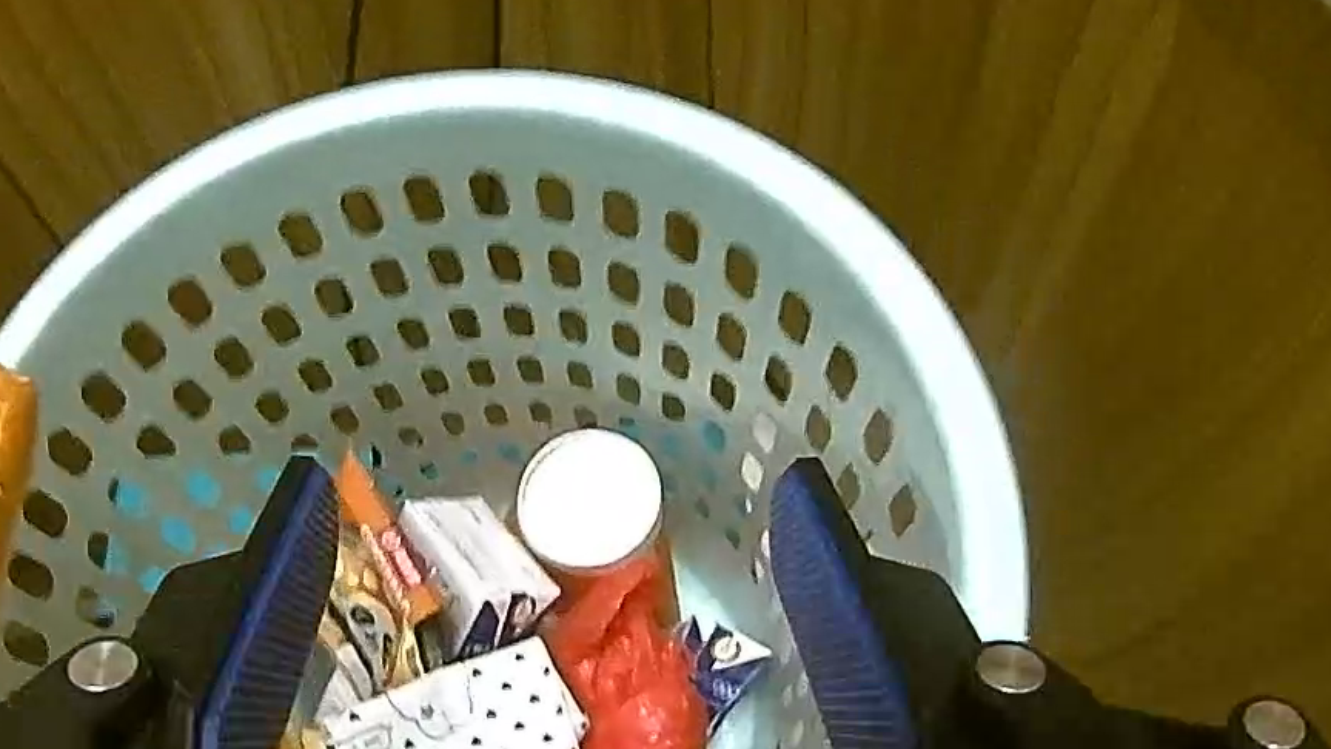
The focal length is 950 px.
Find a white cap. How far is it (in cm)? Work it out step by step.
Location: (592, 493)
Opposite edges: (516, 500), (661, 500)
Apparent span = 661 − 516 = 145 px
Actual span ≈ 4.9 cm
Depth = focal length × actual span ÷ apparent span = 950 × 4.9 ÷ 145 = 32.1 cm
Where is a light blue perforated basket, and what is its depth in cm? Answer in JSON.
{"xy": [447, 272], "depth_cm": 32.0}
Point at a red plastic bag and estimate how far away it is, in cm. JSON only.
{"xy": [626, 668], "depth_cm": 31.4}
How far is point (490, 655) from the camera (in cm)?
30.6
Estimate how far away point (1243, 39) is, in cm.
20.5
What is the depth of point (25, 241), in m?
0.493
